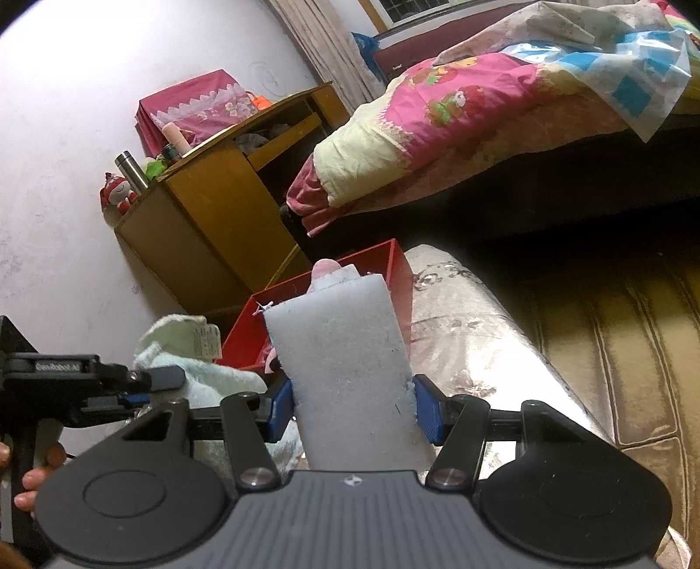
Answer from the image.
Is the gap between the camera and the point at (328, 62) smaller than 90 centimetres? No
Please compare the point at (315, 61) and the point at (507, 78) and say which is nearer to the camera. Use a full sentence. Between the point at (315, 61) and the point at (507, 78), the lens is nearest to the point at (507, 78).
Let me check the distance from the point at (449, 257) to the point at (315, 61). Use a full sentence. The direct distance between the point at (449, 257) and the point at (315, 61) works out to 273.1 centimetres.
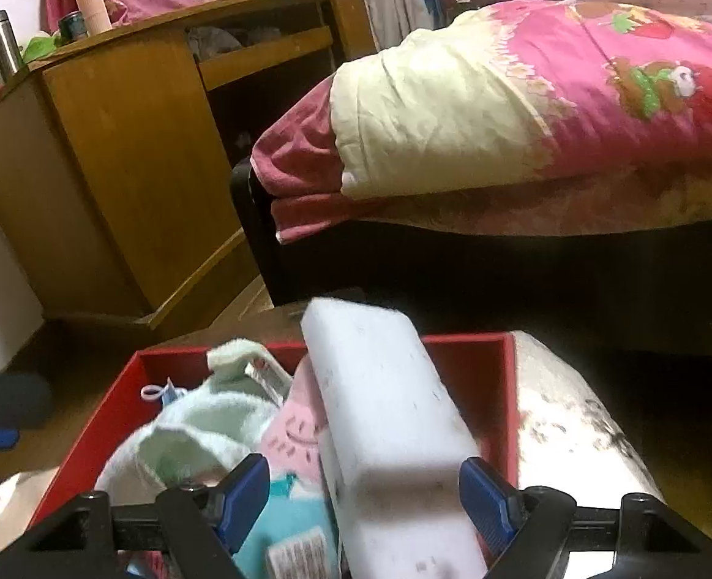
Is the gap between the camera and the point at (638, 84) smaller than 13 centimetres? No
Please compare the point at (136, 317) and the point at (248, 31) and say which is nearer to the camera. Use a full sentence. Between the point at (136, 317) and the point at (248, 31), the lens is nearest to the point at (136, 317).
Let me check the distance from the point at (84, 313) to the point at (248, 31). Use a full sentence. The direct distance between the point at (84, 313) and the point at (248, 31) works out to 78.8 centimetres.
